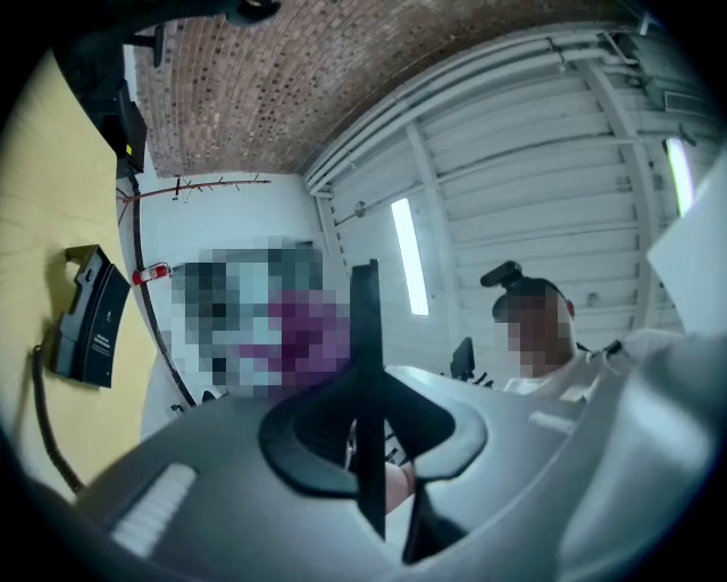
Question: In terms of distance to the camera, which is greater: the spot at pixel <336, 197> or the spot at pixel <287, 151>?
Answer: spot at pixel <336, 197>

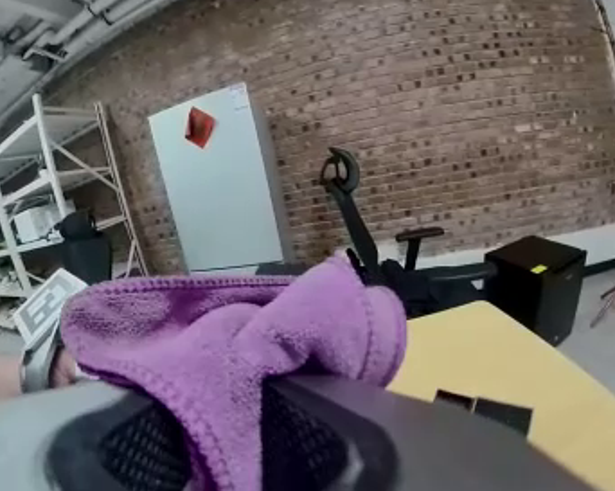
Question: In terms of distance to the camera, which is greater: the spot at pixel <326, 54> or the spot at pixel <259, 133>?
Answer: spot at pixel <326, 54>

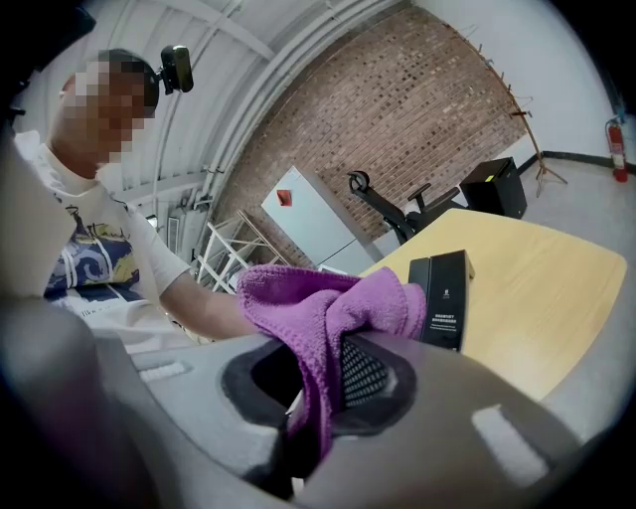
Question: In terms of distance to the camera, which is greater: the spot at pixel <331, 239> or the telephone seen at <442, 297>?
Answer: spot at pixel <331, 239>

